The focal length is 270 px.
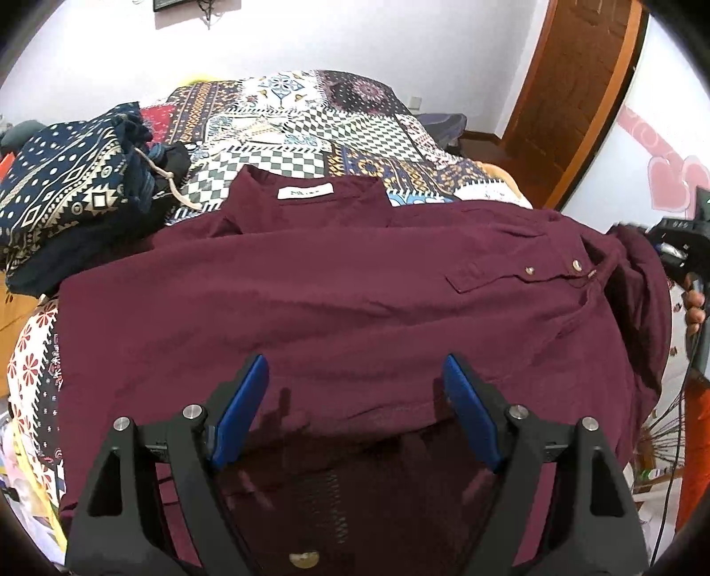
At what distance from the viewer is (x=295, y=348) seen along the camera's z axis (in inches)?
6.40

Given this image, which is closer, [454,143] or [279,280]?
[279,280]

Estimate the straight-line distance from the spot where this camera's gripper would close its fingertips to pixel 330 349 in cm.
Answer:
3.4

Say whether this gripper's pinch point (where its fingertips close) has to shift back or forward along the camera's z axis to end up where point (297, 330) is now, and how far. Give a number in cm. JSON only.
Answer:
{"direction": "forward", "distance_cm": 3.6}

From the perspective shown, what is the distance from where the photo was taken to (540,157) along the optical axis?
1.41 metres

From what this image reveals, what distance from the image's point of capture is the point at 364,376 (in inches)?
5.95

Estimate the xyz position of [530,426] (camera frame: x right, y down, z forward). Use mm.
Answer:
(53, 42, 62)

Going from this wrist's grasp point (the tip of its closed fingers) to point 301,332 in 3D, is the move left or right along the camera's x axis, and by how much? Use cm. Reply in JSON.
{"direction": "left", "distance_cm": 3.4}

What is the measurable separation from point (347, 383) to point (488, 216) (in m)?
0.25

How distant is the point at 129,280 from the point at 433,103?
73.97 inches

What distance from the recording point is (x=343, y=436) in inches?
4.97

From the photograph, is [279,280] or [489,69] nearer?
[279,280]

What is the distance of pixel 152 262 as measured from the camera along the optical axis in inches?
7.98

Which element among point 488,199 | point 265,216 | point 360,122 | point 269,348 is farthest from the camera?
point 360,122

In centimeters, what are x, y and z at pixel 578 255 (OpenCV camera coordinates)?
(23.4, -3.2, 21.4)

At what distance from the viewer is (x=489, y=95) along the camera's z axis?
1441 mm

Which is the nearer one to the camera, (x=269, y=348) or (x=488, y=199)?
(x=269, y=348)

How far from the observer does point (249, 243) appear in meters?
0.21

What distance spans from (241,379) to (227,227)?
19.1cm

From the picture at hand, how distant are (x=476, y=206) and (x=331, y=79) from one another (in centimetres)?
55.7

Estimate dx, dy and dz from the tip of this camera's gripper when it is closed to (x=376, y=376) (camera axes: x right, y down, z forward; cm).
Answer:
(1.3, 1.8, 2.0)

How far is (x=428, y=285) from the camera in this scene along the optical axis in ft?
0.60

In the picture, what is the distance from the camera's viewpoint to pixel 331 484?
110mm

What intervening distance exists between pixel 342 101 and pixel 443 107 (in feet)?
4.50

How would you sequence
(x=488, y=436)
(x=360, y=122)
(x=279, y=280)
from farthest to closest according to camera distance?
(x=360, y=122)
(x=279, y=280)
(x=488, y=436)

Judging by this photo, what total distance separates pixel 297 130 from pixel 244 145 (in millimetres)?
116

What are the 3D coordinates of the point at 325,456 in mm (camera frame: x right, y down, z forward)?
(-16, 89, 122)
